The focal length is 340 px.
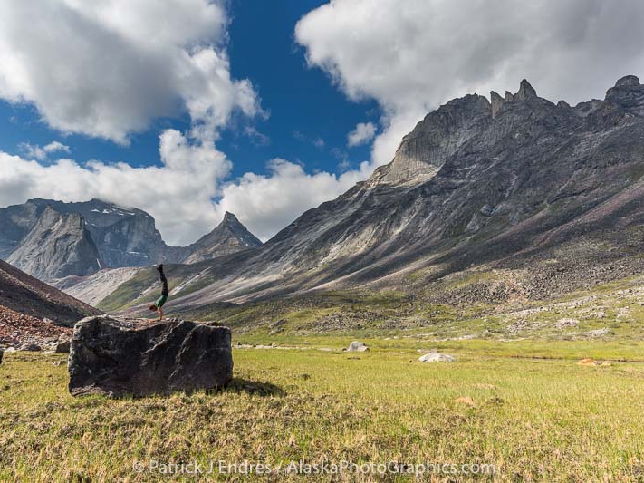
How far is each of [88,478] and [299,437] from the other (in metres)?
6.44

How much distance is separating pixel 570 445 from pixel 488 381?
17640 millimetres

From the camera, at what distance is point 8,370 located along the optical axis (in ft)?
76.2

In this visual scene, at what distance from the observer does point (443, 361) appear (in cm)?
4683

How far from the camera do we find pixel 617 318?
69.1m

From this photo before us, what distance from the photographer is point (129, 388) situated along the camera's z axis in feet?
56.2

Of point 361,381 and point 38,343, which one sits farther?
point 38,343

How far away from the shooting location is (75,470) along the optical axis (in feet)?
27.7

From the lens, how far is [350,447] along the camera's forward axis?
11.2 m

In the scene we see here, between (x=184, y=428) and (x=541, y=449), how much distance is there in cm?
1234

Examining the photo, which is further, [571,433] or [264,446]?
[571,433]

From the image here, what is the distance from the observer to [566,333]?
68288mm

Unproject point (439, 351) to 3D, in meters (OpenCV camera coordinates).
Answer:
(22.42, 21.02, 64.84)

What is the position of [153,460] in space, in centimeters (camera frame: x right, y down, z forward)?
(-487, 634, 960)

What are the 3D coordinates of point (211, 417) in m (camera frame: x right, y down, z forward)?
(-4.65, 7.39, 14.01)

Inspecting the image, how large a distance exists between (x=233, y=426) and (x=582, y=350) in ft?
214

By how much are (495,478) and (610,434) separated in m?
7.32

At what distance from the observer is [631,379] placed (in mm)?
30446

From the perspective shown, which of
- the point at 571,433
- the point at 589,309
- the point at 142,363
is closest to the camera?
the point at 571,433

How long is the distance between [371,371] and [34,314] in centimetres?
5696

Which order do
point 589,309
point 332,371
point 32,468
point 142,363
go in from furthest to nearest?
1. point 589,309
2. point 332,371
3. point 142,363
4. point 32,468

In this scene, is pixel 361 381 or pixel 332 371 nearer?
pixel 361 381

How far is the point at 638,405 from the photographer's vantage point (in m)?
18.4
